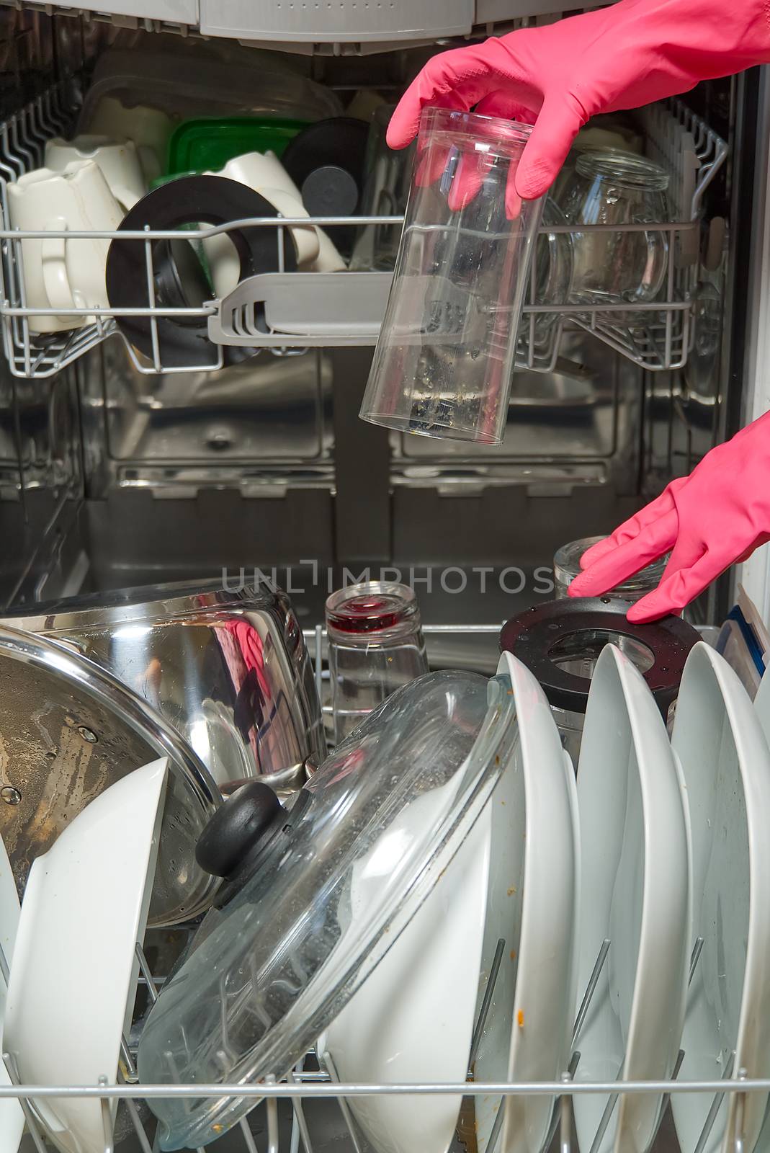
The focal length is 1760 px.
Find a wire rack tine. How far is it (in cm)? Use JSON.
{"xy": [485, 1002], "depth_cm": 79.9}
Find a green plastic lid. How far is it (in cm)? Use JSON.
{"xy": [227, 141], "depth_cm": 117.9}
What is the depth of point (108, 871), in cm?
78.1
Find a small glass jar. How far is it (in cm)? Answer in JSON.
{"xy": [372, 648], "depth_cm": 107.3}
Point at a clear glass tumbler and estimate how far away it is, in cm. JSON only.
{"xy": [455, 284], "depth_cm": 94.4}
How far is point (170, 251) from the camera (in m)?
1.06
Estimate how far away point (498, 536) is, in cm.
134.4
